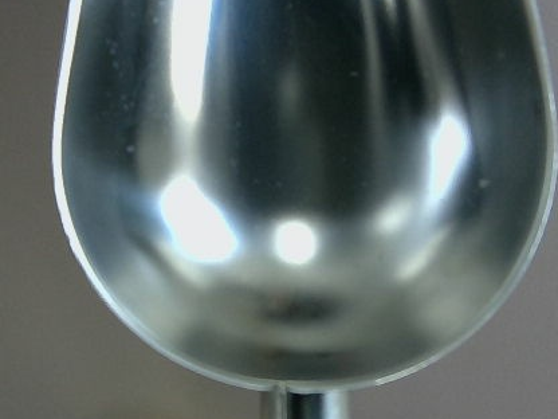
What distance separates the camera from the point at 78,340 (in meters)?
0.381

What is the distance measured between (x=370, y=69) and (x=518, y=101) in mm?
29

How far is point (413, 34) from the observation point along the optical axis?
0.412 feet

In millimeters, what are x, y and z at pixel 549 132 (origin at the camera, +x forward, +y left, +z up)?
(122, -52, 15)

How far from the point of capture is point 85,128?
111 mm

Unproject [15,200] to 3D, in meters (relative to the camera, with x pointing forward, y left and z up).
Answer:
(0.358, 0.155, 0.005)

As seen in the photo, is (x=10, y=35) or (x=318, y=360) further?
(x=10, y=35)

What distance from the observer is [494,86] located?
123 mm

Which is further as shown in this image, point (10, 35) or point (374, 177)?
point (10, 35)

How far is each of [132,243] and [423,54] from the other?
68 mm

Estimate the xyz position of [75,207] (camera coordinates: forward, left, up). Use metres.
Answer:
(0.109, 0.036, 0.000)

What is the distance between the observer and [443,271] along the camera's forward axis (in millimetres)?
117

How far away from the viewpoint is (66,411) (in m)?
0.392

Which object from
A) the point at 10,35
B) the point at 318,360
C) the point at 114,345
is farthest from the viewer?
the point at 114,345

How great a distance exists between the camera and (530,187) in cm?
11.9

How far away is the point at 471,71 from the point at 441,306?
4.7 centimetres

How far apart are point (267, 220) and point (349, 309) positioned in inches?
0.91

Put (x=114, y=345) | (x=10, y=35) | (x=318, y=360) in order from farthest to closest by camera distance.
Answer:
(x=114, y=345) → (x=10, y=35) → (x=318, y=360)

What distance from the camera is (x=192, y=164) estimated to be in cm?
12.0

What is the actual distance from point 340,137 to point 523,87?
0.036 meters

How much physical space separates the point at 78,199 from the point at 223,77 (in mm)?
37

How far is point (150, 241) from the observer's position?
118 mm

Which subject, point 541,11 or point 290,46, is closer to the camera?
point 290,46
